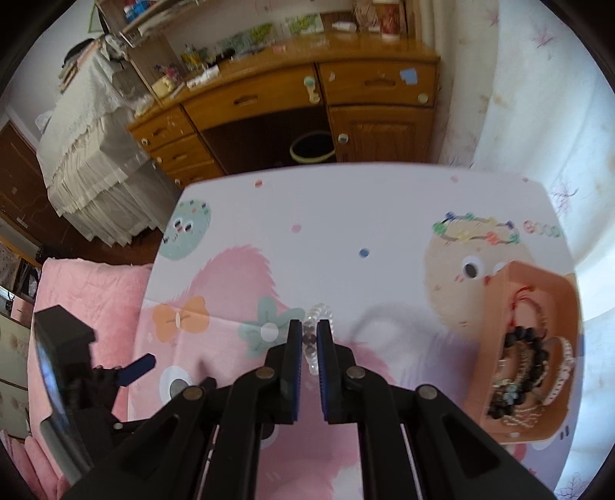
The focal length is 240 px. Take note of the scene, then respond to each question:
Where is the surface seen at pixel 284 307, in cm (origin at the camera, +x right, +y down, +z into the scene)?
(-2.7, 4.6, 25.6)

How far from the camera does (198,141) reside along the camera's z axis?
0.775 meters

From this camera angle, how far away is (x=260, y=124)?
101.7cm

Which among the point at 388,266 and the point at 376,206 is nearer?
the point at 388,266

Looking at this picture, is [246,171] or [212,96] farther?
[246,171]

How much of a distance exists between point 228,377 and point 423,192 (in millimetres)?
333

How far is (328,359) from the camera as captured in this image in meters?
0.085

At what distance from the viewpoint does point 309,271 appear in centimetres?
26.6

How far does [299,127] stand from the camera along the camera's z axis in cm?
104.3

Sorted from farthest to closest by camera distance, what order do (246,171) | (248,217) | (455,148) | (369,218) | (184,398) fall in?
(246,171), (455,148), (248,217), (369,218), (184,398)

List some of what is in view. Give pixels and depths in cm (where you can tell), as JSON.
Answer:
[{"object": "peach box", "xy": [496, 369], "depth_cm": 13.5}, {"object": "black bead bracelet", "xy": [517, 354]}, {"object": "white curtain", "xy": [538, 115]}, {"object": "white pearl bracelet", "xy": [312, 348]}]

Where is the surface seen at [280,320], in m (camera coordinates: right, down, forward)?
(-0.031, 0.060, 0.250)

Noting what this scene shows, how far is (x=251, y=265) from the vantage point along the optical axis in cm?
28.9

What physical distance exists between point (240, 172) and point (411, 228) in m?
0.986

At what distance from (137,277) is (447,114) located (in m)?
0.958

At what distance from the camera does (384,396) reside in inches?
2.41

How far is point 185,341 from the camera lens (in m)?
0.266

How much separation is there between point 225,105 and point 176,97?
0.687 feet
